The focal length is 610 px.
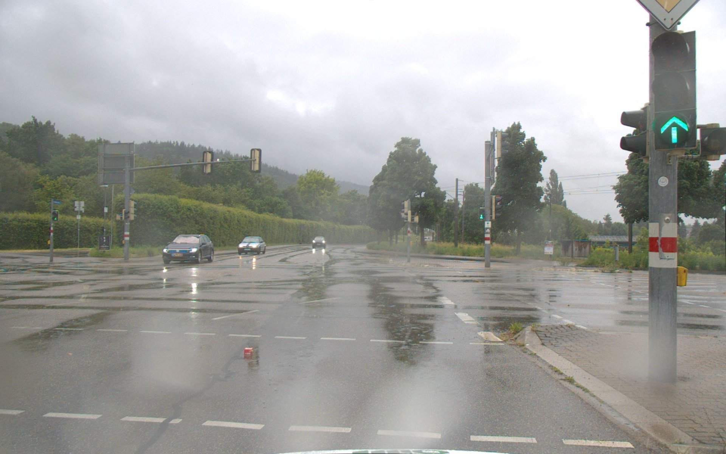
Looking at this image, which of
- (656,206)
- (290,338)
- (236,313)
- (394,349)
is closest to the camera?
(394,349)

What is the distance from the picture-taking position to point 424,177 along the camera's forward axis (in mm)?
51392

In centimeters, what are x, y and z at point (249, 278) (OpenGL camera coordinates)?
(-398, -176, -2037)

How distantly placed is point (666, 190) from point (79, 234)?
150ft

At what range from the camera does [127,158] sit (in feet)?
121

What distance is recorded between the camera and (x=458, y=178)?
6324 centimetres

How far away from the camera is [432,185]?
174ft

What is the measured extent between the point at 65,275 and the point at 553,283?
44086 mm

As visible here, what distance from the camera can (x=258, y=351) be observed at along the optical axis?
25.5 ft

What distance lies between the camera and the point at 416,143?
5305 cm

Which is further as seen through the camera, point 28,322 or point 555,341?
point 28,322

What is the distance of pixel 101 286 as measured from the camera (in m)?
16.8

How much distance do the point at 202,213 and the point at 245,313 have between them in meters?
42.6

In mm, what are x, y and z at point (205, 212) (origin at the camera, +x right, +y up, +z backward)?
(-14153, 864, -52992)

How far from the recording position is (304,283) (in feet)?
60.1

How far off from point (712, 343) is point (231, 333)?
7.01m

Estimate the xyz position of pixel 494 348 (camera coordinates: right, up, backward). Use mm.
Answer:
(1701, -1610, -8266)

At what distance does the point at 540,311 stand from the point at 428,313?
226 centimetres

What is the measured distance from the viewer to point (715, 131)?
6.44 metres

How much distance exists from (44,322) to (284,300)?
5.14m

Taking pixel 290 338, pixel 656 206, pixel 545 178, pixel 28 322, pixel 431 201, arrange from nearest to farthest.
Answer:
pixel 290 338, pixel 28 322, pixel 656 206, pixel 545 178, pixel 431 201

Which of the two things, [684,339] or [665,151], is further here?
[665,151]

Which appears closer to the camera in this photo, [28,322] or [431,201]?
[28,322]
